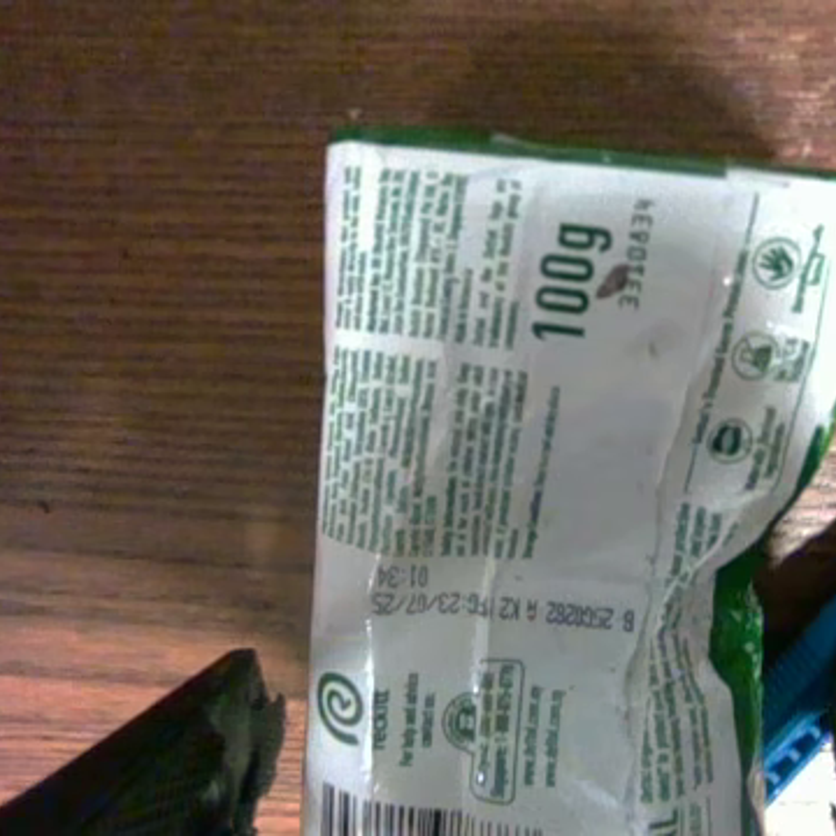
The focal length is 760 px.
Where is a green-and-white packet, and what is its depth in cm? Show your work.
Pixel: (570, 465)
Endpoints: (319, 480), (797, 498)
Apparent size = sqrt((797 - 319)^2 + (498 - 480)^2) = 478 px
True size: about 5.0 cm
Distance from the camera = focal length * true size / apparent size = 760 * 5.0 / 478 = 7.9 cm
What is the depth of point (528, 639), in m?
0.077
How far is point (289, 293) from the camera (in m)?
0.101
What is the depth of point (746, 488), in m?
0.076
